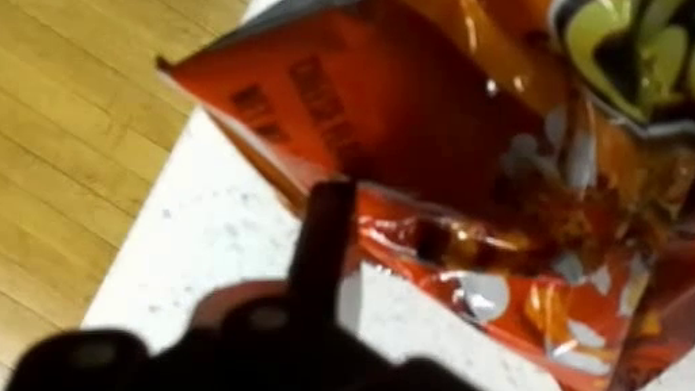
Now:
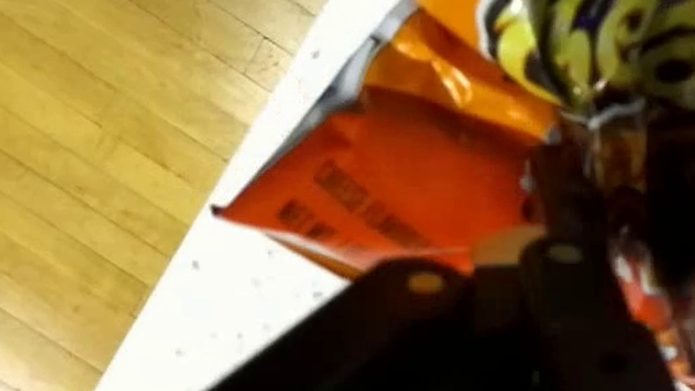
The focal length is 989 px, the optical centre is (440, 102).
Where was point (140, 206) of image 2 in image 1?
hidden
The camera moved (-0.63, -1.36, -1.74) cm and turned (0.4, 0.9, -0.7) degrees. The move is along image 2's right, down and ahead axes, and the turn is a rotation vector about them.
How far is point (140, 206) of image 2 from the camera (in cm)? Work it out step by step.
In image 1: hidden, so can't triangulate
Depth ≈ 130.6 cm
